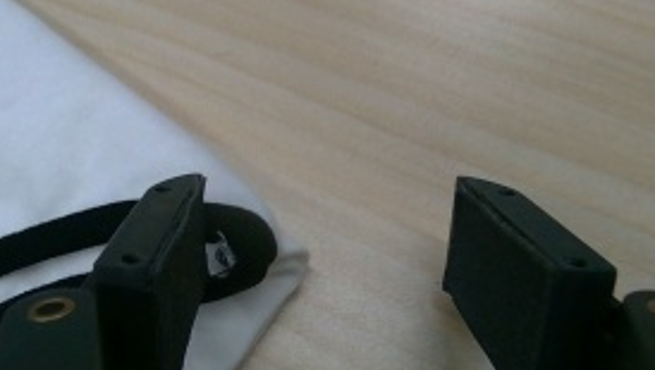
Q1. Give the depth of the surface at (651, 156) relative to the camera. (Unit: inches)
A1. 5.2

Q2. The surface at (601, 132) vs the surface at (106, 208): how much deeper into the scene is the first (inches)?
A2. 1.0

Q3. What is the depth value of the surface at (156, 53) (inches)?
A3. 5.8

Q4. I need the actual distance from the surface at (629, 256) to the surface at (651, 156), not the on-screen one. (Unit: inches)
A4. 1.1

